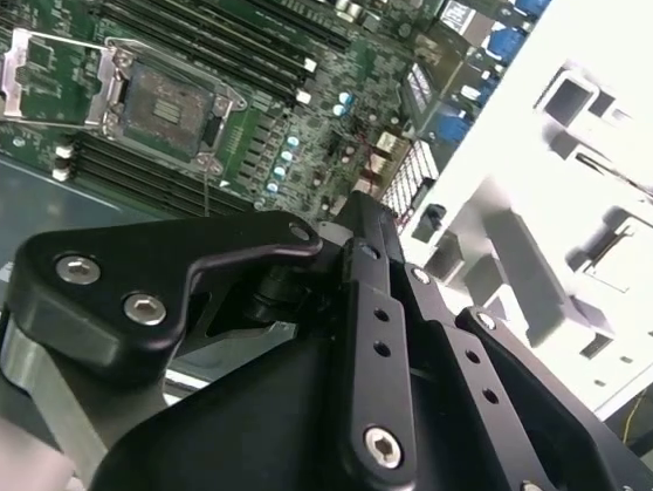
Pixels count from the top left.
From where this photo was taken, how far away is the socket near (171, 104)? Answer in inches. around 13.1 in
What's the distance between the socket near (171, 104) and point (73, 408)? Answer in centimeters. around 30.4 cm
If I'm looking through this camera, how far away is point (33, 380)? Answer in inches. around 3.0 in
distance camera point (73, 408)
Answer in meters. around 0.067 m
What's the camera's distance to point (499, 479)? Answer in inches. around 2.6 in
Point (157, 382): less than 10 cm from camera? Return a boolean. true
